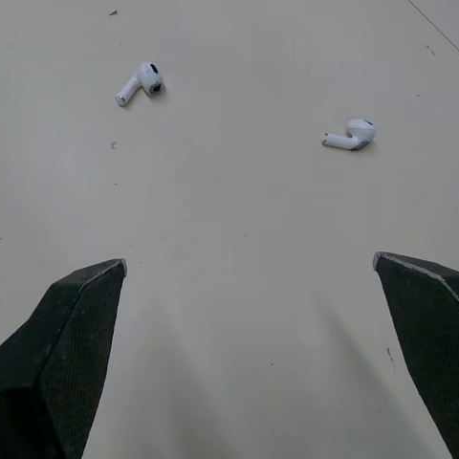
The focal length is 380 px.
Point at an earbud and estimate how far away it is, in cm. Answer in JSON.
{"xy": [147, 76], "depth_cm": 20.8}
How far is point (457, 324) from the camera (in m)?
0.068
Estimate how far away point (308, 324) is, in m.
0.157
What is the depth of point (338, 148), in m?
0.205
